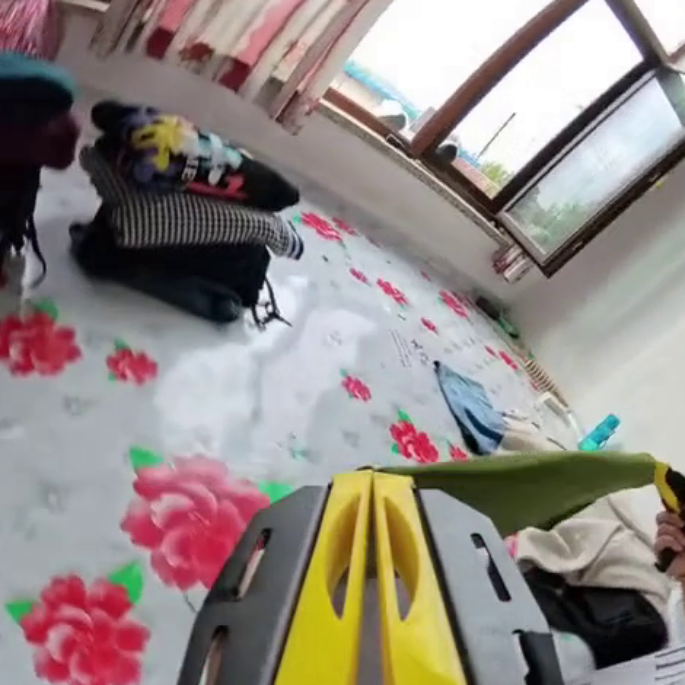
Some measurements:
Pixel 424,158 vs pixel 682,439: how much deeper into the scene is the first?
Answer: 0.87 meters.
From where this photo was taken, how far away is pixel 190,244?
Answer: 0.92 meters.
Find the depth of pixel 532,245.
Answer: 2.34 meters.
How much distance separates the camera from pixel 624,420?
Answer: 1.91 meters.
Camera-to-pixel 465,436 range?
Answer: 1.26 meters.
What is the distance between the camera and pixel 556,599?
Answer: 0.85 meters.
